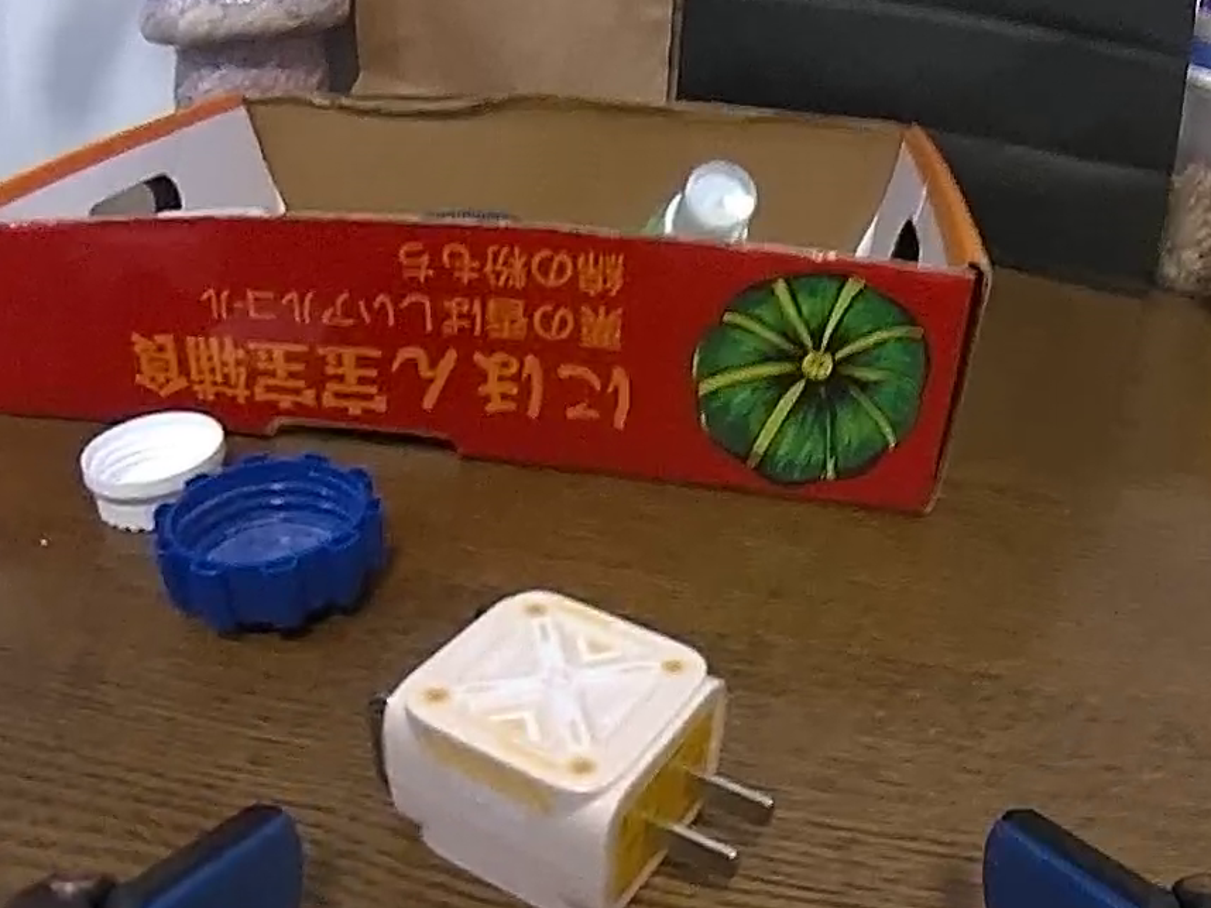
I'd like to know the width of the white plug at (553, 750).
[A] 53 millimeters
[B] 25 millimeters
A
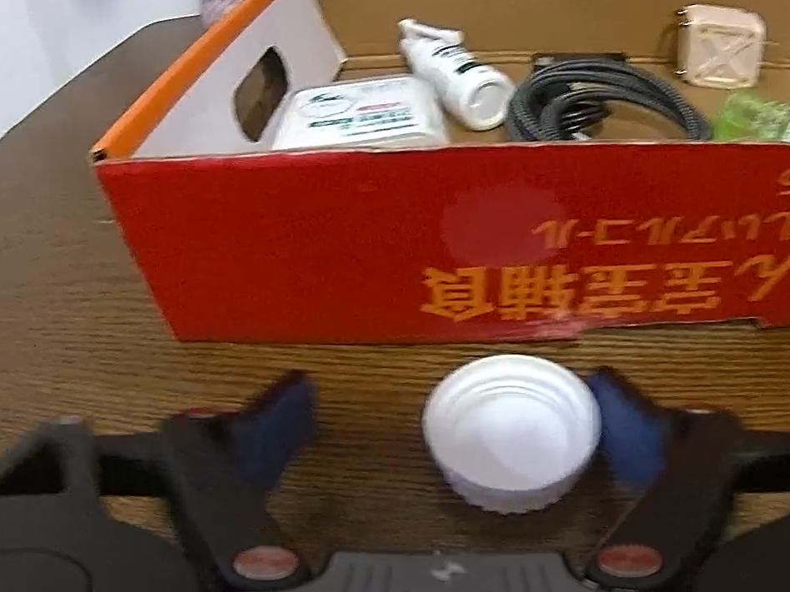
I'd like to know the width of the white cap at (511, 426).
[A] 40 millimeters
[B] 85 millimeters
A
